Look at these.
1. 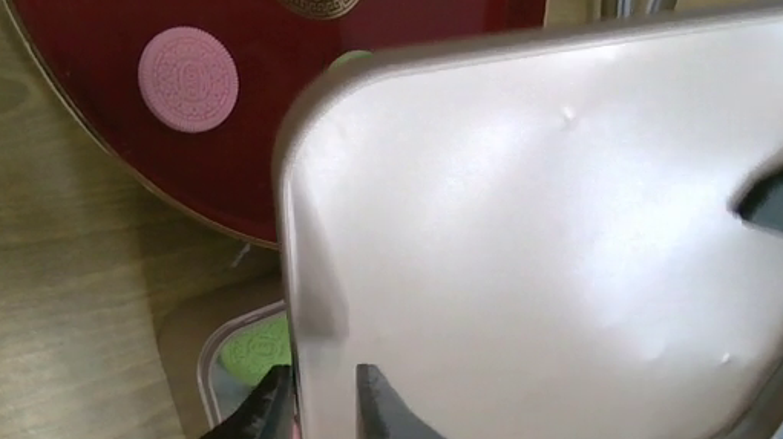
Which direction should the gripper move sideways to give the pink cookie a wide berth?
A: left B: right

B

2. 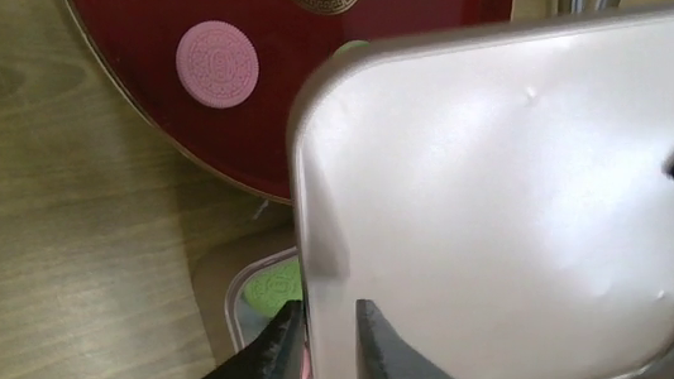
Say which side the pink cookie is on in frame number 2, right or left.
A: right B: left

B

